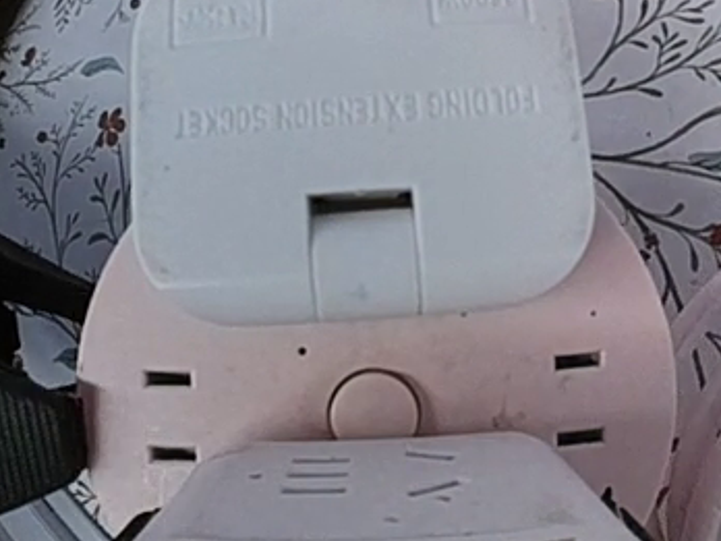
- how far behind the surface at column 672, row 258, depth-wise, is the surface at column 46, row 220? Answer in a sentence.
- The surface at column 46, row 220 is more remote from the camera than the surface at column 672, row 258 by 121 mm.
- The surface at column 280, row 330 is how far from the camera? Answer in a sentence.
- Relative to the camera, the surface at column 280, row 330 sits at a depth of 107 mm.
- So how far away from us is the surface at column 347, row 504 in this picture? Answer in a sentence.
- Along the camera's viewing axis, the surface at column 347, row 504 is 76 mm out.
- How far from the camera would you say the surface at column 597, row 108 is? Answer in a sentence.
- From where the picture was taken, the surface at column 597, row 108 is about 190 mm away.
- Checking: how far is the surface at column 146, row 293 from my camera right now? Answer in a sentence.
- The surface at column 146, row 293 appears at a camera distance of 109 mm.
